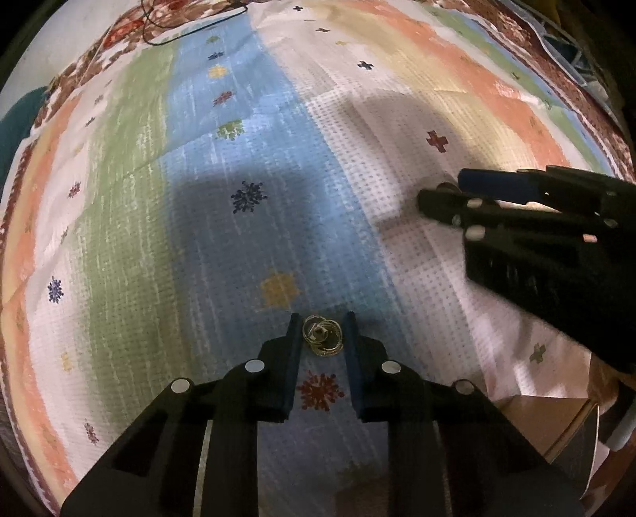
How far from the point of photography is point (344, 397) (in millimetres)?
108

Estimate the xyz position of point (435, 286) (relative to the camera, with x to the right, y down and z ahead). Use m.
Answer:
(0.061, 0.013, 0.122)

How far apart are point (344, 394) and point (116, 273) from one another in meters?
0.158

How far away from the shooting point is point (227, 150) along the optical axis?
143mm

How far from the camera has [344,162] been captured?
0.140m

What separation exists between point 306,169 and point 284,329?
0.092 metres

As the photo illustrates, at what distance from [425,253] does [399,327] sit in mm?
43

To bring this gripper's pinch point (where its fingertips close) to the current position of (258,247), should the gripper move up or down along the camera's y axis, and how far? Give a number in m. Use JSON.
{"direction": "up", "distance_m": 0.043}

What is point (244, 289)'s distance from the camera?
4.81 inches

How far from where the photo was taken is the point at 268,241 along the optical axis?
5.10 inches

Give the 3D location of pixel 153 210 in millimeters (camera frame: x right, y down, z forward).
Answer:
(-112, -35, 132)

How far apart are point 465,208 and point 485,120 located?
0.153 metres

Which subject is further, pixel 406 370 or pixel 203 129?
pixel 203 129

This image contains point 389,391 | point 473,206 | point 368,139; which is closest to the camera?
point 389,391

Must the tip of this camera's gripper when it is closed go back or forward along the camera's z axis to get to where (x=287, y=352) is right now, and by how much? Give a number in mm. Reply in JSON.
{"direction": "back", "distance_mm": 44}

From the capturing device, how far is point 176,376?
105 millimetres

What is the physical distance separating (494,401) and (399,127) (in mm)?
194

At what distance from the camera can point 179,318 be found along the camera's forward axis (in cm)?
11.5

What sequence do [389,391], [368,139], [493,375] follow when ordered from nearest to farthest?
[389,391] → [493,375] → [368,139]

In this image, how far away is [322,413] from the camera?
4.13 inches

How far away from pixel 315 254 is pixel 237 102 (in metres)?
0.144

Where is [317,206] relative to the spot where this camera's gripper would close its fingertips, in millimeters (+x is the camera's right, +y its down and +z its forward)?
(-2, -66, 3)

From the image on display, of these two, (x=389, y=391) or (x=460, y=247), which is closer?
(x=389, y=391)

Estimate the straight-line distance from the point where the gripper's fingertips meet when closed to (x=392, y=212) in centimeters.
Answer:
7.5

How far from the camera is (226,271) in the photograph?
0.125m

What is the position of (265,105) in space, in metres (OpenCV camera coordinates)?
(-0.043, -0.119, 0.155)
